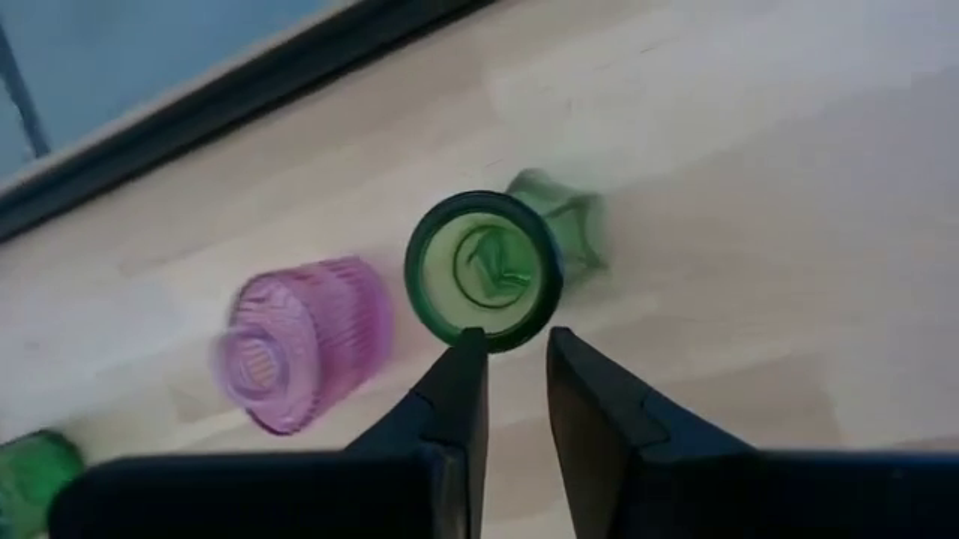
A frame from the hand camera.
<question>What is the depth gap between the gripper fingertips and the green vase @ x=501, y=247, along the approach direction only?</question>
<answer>around 0.5 inches</answer>
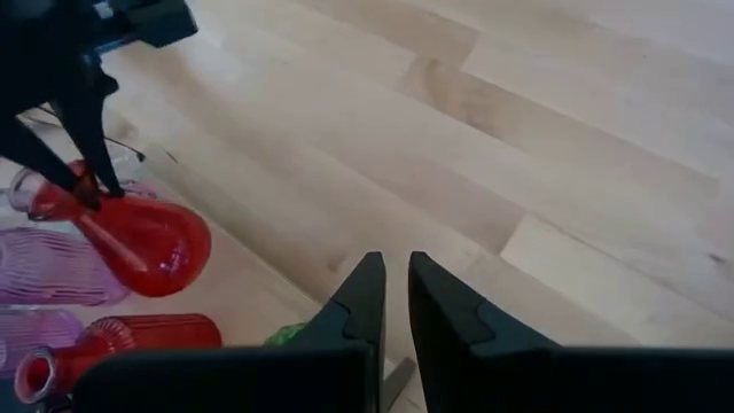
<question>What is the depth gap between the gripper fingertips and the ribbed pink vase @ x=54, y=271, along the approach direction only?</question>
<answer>around 6.6 inches</answer>
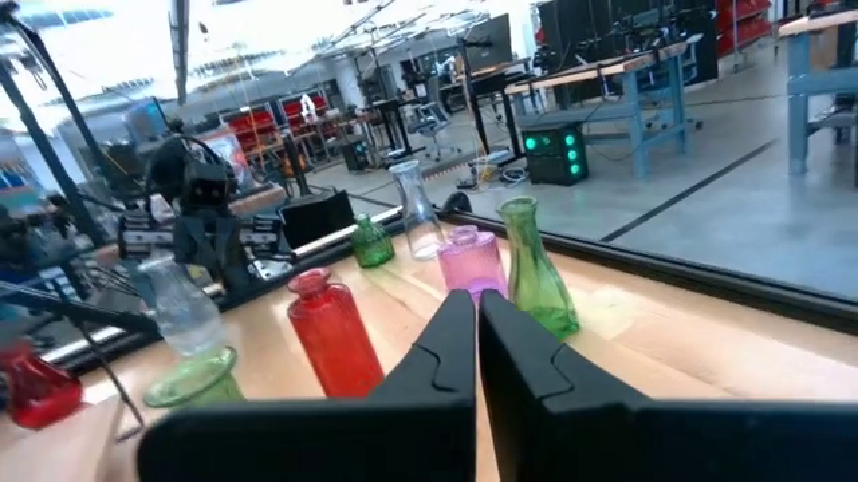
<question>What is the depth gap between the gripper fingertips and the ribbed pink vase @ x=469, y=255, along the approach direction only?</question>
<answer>around 13.5 inches</answer>
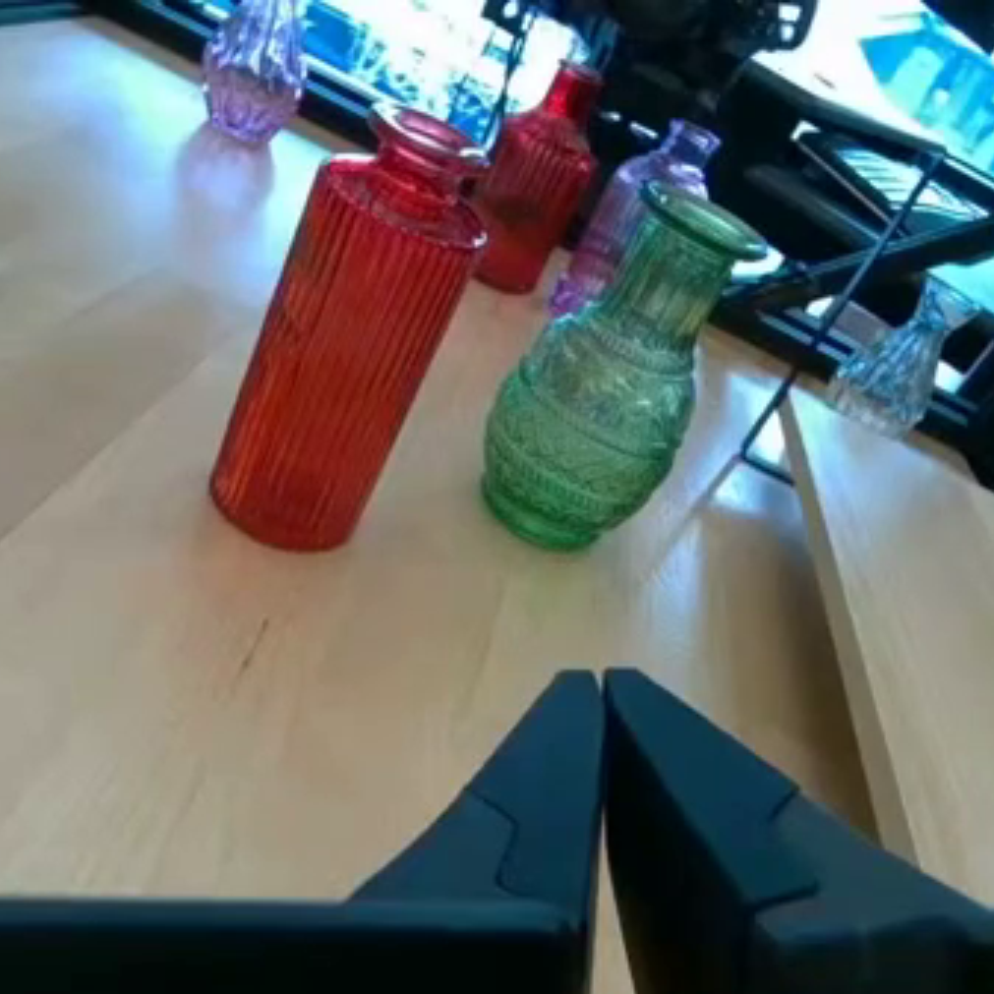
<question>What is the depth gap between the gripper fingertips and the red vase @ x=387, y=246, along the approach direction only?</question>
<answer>around 6.8 inches</answer>
